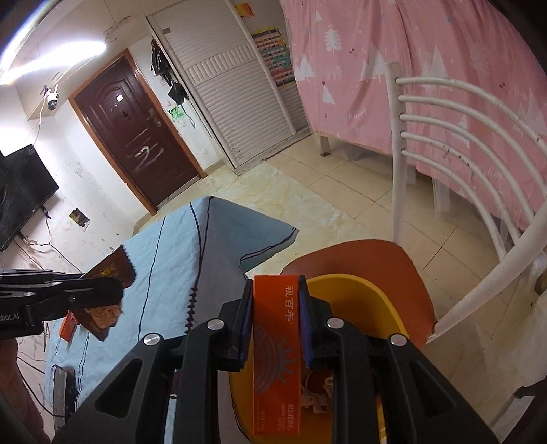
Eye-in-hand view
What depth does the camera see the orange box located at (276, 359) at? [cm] Looks like 9 centimeters.
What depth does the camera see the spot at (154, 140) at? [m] 2.01 meters.
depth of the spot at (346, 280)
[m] Estimated at 0.25 meters.
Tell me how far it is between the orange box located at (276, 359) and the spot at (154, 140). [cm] That's roughly 265 centimeters.
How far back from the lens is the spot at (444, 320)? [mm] It's roughly 279 millimeters from the lens.
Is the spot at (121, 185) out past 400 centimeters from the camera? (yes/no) No
